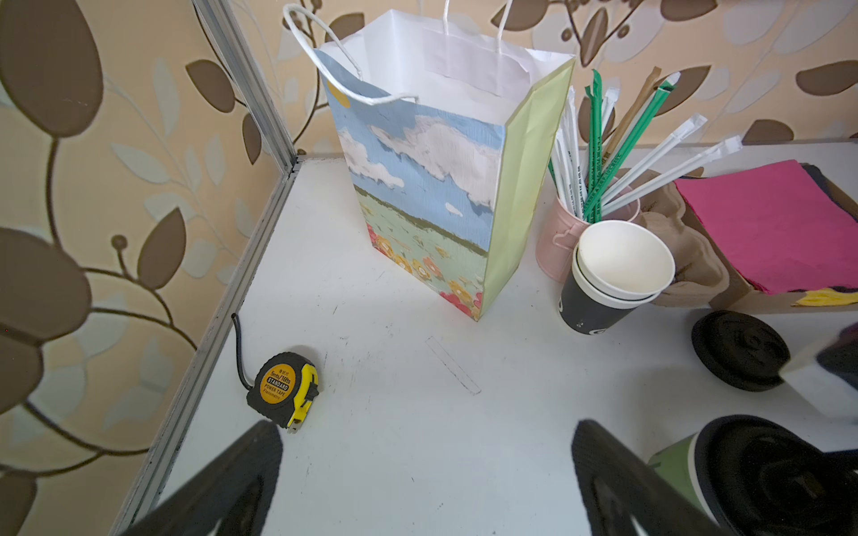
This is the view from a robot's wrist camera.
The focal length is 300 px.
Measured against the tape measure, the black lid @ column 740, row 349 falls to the right in the image.
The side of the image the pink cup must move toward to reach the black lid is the right.
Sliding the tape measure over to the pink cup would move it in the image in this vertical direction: up.
